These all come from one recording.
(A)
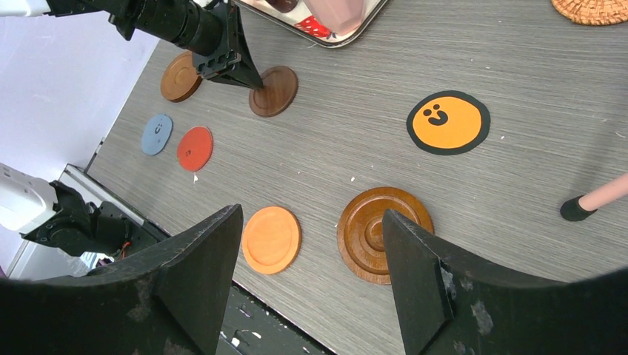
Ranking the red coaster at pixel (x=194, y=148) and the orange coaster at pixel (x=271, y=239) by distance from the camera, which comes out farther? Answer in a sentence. The red coaster is farther.
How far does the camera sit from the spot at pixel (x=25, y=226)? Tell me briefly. About 16.4 inches from the camera.
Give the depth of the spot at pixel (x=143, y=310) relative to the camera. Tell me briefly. Depth: 2.6 inches.
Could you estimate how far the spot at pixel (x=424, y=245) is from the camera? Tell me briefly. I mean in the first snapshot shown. Estimated at 3.8 inches.
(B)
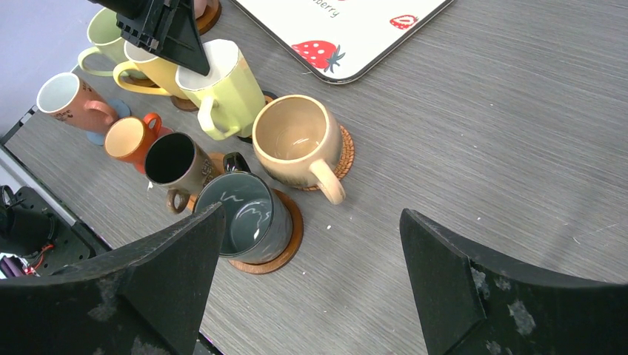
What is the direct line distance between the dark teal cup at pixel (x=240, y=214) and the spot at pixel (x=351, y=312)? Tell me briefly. Roughly 6.5 inches in a straight line.
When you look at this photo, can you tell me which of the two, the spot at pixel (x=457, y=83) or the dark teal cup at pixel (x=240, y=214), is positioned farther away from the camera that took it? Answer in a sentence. The spot at pixel (x=457, y=83) lies farther out.
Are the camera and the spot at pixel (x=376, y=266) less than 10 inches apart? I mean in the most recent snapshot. no
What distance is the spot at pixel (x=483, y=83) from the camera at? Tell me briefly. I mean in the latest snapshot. Around 16.6 inches.
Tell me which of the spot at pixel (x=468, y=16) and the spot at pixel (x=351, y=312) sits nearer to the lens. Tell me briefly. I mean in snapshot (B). Going with the spot at pixel (x=351, y=312).
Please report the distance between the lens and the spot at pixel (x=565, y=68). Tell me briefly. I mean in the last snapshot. 16.0 inches, roughly.
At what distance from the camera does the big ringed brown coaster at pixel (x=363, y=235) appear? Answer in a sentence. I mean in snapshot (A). The depth is 14.6 inches.
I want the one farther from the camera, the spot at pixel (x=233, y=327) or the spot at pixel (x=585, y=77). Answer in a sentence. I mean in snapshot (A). The spot at pixel (x=233, y=327) is further away.
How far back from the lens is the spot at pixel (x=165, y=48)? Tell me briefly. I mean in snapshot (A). Looks like 27.4 inches.
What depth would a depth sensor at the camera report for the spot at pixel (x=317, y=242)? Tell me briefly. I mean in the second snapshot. Maybe 15.4 inches.
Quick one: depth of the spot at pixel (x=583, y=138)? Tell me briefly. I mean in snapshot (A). About 12.2 inches.
